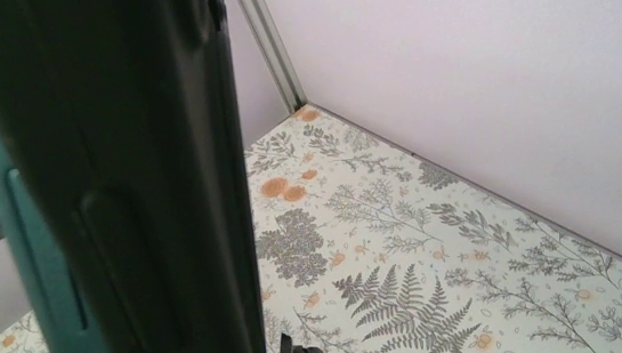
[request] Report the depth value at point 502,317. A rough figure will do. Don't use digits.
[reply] Eighteen inches.
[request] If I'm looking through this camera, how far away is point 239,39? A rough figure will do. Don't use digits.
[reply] Thirty-one inches.
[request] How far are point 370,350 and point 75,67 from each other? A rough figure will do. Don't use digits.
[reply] Nineteen inches.
